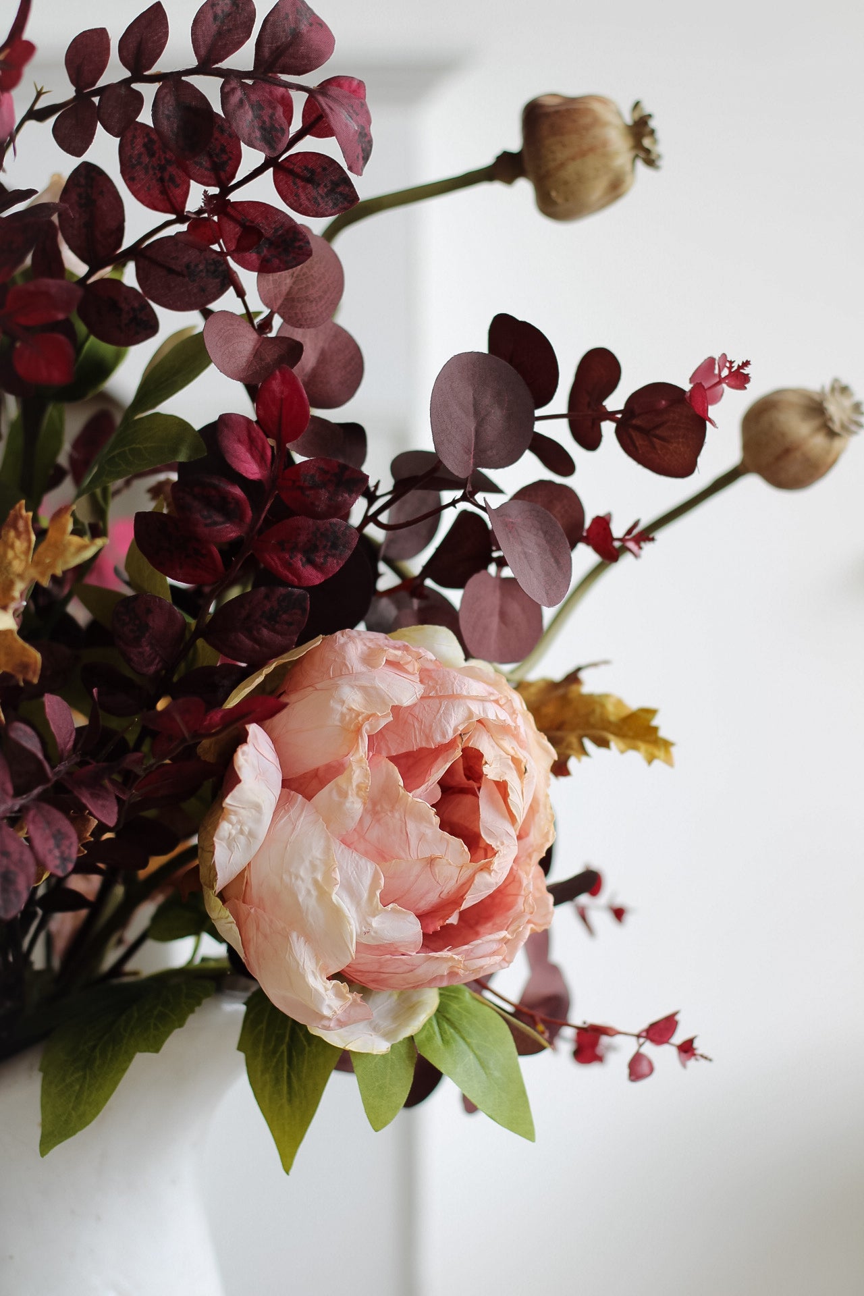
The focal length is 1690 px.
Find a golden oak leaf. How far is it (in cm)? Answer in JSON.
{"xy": [591, 722], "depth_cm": 49.7}
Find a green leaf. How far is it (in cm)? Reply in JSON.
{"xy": [284, 1072], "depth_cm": 44.4}
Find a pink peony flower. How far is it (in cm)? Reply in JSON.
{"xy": [380, 832], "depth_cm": 40.6}
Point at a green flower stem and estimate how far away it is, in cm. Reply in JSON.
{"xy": [604, 565], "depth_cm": 51.0}
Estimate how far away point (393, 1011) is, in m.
0.42
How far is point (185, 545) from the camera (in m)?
0.41
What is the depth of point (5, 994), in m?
0.48
